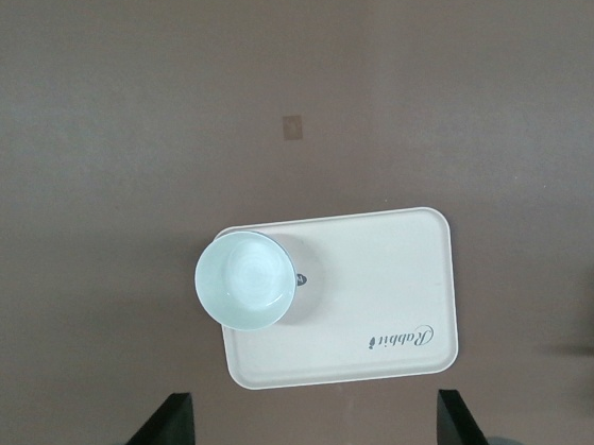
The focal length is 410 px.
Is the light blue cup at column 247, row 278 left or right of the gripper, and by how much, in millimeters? 113 mm to the left
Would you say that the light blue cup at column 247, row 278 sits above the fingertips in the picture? yes
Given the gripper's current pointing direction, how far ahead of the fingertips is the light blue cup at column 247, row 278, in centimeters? about 36.0 cm
